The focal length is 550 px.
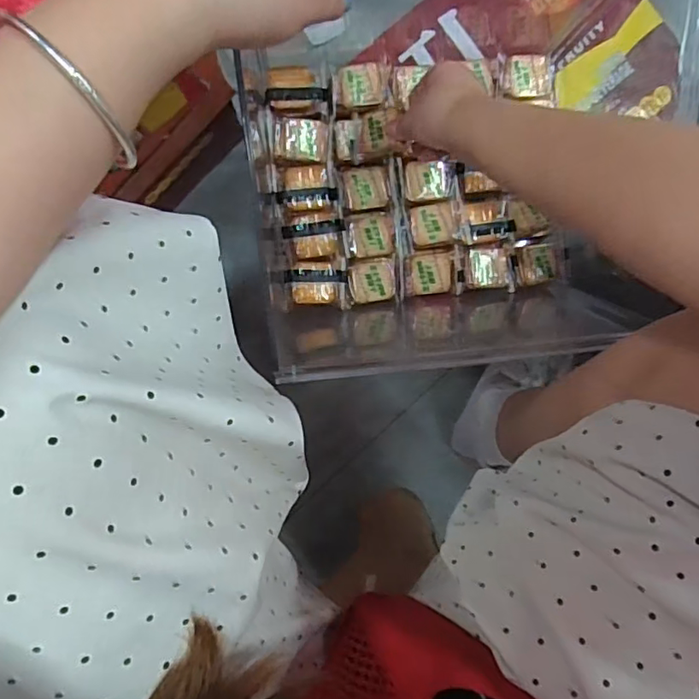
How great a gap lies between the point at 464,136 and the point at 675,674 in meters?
0.33

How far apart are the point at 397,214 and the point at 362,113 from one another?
3.93 inches

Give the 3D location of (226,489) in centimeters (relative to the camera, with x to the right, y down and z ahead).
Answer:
(-6.7, 7.6, 29.8)

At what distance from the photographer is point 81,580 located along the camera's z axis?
0.21 m

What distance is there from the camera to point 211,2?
21.7cm

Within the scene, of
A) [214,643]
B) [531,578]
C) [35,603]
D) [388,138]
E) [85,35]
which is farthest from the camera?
[388,138]

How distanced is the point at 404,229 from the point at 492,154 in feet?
0.65

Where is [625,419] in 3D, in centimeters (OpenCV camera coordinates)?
(14.6, 3.7, 29.0)

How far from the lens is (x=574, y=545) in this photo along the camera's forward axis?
11.91 inches

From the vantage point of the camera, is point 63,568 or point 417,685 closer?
point 63,568

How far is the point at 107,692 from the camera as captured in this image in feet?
0.77

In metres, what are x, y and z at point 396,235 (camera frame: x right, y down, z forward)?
(0.046, -0.112, 0.540)

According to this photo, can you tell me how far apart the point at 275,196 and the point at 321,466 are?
1.143 feet

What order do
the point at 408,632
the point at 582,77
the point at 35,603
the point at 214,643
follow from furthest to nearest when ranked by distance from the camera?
the point at 582,77, the point at 408,632, the point at 214,643, the point at 35,603

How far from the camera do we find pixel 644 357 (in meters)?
0.32

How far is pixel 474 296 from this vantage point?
1.812 feet

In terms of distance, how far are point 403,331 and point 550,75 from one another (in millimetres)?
290

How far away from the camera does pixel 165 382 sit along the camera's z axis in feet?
0.81

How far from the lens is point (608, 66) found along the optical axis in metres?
0.58

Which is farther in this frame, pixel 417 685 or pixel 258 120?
pixel 258 120

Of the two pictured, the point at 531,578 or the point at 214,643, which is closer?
the point at 214,643

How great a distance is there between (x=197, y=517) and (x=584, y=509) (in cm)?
21.1

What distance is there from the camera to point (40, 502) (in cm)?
19.8
